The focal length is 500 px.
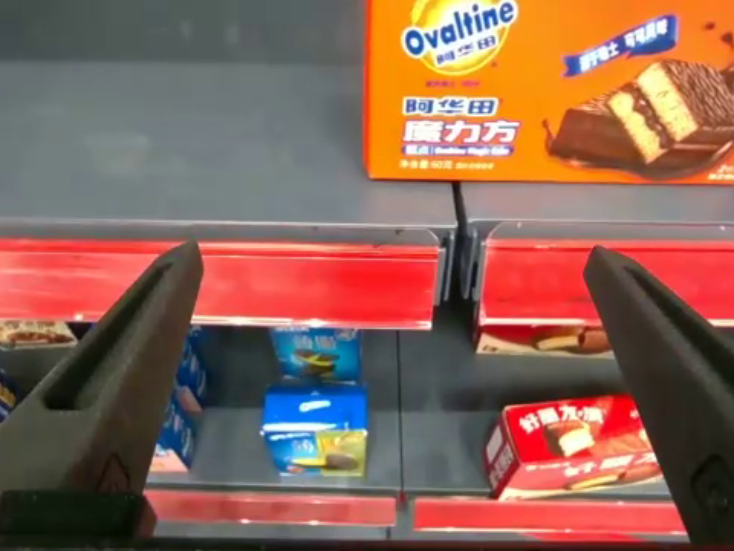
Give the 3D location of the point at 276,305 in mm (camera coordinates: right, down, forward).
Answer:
(-42, 14, 230)

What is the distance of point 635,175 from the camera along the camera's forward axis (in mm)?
228

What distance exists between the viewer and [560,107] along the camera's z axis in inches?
8.01

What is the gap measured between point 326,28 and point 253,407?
16.45 inches

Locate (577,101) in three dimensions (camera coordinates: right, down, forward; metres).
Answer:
(0.084, -0.070, 0.202)

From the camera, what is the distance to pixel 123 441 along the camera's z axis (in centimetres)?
8.0

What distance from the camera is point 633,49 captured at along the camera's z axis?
185mm

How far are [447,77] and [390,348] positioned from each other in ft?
1.523

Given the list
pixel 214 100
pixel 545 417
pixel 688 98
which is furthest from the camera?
pixel 545 417

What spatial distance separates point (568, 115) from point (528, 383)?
1.478 feet

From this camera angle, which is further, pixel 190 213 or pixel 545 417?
pixel 545 417

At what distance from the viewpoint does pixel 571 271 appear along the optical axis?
0.718ft

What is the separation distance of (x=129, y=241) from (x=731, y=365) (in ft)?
0.738

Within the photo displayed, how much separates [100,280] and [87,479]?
0.587 ft

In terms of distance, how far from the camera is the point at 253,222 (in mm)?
222

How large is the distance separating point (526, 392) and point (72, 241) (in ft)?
1.680

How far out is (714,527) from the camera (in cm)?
7.8

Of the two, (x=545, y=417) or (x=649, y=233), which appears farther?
(x=545, y=417)

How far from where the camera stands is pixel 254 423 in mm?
569

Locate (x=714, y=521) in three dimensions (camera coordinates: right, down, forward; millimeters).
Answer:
(55, 39, 79)

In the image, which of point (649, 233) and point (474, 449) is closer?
point (649, 233)

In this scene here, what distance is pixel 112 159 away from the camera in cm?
25.2

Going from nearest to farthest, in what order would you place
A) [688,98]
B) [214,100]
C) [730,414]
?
1. [730,414]
2. [688,98]
3. [214,100]
